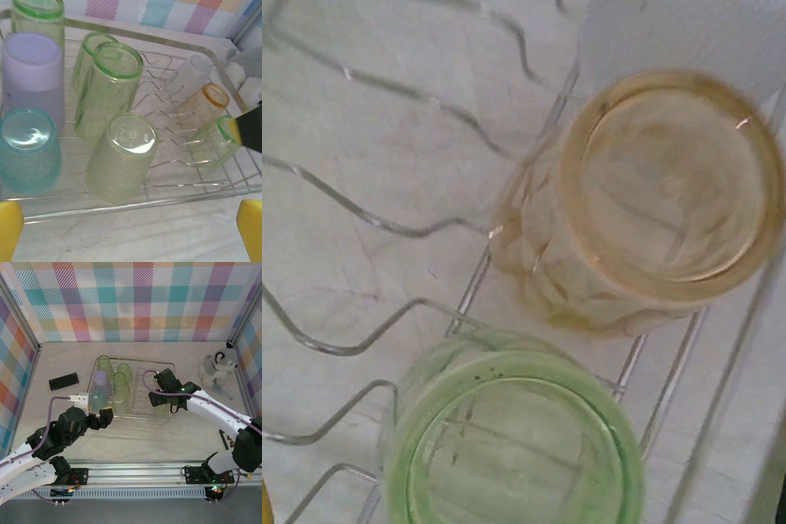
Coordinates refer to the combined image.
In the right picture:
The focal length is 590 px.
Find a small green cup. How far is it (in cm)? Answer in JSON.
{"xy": [512, 475], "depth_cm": 22.4}
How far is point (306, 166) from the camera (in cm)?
23.3
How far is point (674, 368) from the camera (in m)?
0.235
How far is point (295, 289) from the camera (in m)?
0.226
